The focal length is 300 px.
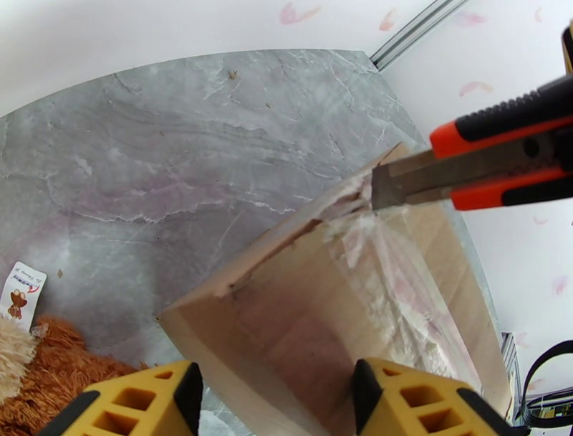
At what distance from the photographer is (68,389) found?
100mm

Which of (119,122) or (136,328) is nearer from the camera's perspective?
(136,328)

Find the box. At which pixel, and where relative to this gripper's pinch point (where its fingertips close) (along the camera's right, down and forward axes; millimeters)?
[344, 315], offset (19, -18, 6)

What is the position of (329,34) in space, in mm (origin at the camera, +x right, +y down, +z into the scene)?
(79, -300, 400)

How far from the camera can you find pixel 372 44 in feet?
1.622

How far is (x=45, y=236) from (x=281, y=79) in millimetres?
326

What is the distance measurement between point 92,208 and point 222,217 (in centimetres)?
11.5

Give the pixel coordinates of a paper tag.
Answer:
[20, 290]

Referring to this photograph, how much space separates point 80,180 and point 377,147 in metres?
0.380

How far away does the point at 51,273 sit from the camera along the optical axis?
0.176 meters

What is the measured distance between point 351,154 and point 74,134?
323mm

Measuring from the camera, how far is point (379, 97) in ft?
1.554

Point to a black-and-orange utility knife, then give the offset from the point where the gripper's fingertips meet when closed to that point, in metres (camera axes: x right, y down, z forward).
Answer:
[501,150], offset (0.061, -0.069, -0.025)

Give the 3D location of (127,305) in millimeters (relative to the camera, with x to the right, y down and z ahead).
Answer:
(-116, 62, 201)

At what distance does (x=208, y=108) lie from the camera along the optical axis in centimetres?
29.0

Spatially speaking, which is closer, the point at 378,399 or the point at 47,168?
the point at 378,399

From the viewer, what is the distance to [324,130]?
365 millimetres

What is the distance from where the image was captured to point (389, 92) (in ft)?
1.644

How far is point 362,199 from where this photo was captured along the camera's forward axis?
117 millimetres
